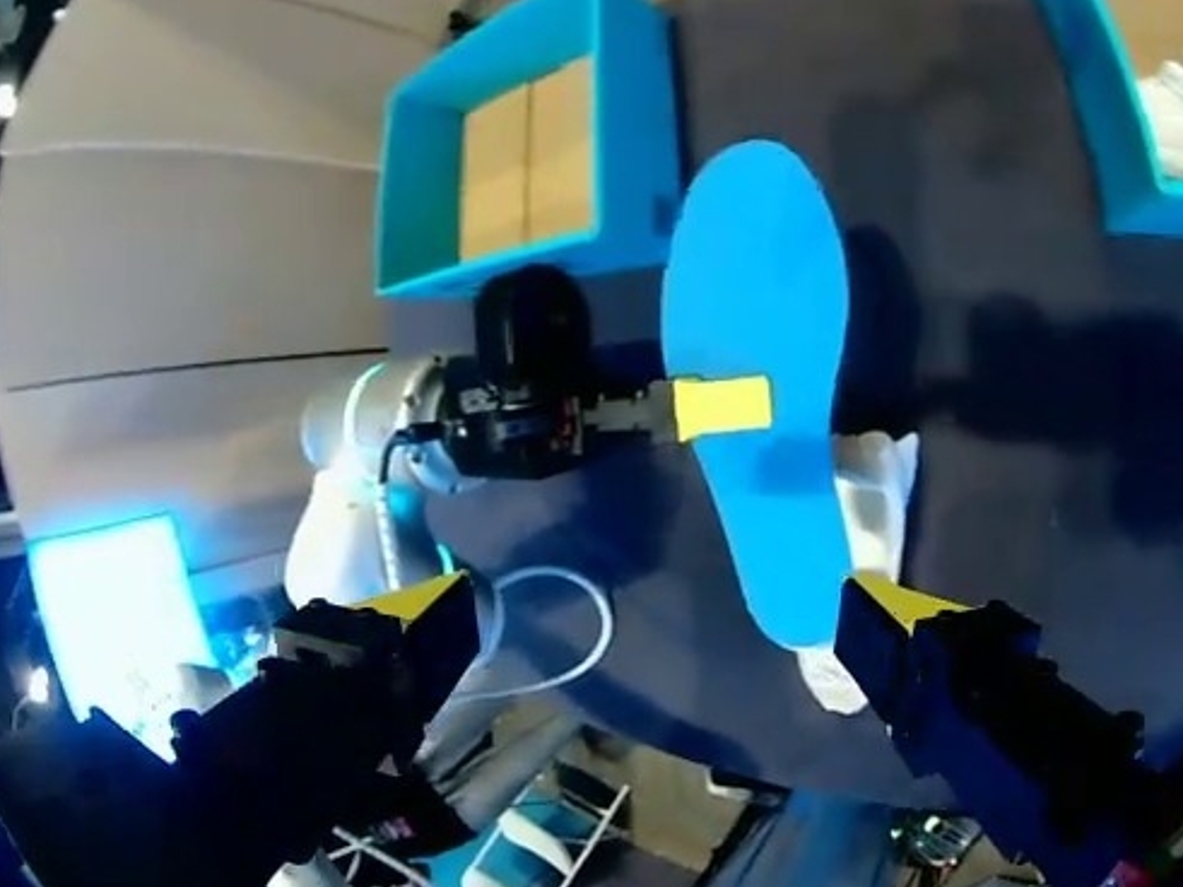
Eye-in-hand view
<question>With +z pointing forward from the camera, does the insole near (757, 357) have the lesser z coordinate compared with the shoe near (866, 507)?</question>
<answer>yes</answer>
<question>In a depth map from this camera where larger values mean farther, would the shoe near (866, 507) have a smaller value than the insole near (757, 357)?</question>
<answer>no</answer>
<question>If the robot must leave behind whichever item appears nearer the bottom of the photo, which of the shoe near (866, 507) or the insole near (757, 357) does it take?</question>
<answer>the insole</answer>
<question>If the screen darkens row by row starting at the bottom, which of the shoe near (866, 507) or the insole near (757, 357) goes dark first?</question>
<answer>the shoe</answer>
